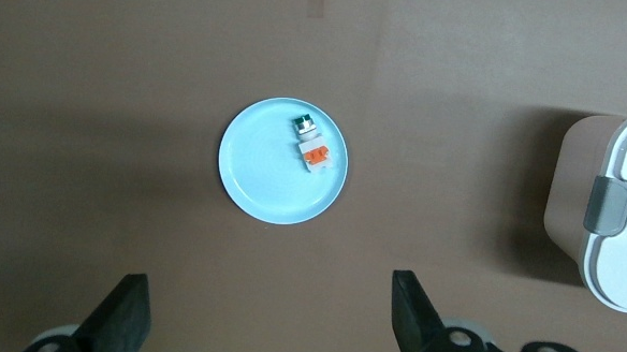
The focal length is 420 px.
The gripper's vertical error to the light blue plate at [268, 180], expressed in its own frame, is 6.0 centimeters down.
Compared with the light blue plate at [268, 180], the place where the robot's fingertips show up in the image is lower.
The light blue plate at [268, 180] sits 44.9 centimeters from the gripper's fingertips.
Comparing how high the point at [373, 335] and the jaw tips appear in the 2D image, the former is lower.
